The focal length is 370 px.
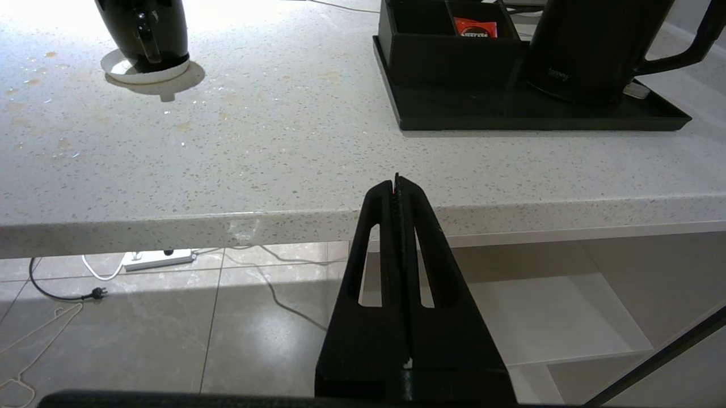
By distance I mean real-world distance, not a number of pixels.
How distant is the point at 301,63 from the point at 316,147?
0.630 ft

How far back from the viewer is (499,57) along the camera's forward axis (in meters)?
0.434

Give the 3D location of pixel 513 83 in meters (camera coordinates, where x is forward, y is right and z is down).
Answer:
(0.465, 0.191, -0.158)

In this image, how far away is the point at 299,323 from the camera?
1.227 meters

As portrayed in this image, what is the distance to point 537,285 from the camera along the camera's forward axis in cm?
67.9

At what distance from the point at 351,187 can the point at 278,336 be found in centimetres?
102.8

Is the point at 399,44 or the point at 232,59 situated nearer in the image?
the point at 399,44

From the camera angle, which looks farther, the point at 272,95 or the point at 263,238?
the point at 272,95

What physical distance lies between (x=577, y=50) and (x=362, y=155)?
289 mm

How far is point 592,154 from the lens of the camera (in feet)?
1.211

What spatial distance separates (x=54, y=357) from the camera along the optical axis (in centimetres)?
111.4

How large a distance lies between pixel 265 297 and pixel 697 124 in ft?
3.967

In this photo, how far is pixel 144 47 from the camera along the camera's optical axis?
390mm

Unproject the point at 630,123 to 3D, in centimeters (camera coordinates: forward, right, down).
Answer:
(40.2, 29.9, -9.3)

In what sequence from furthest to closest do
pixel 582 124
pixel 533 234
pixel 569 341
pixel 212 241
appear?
pixel 569 341 > pixel 582 124 > pixel 533 234 > pixel 212 241

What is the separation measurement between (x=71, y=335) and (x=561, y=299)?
1422 mm

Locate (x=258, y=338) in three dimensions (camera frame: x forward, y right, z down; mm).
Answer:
(1185, -346, 432)

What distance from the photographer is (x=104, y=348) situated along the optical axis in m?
1.138

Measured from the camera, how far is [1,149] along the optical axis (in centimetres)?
32.1

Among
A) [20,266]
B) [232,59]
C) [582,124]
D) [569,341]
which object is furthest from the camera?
[20,266]

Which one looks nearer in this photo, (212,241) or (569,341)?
(212,241)

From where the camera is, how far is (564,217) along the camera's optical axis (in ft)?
1.069

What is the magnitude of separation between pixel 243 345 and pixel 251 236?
3.351 feet
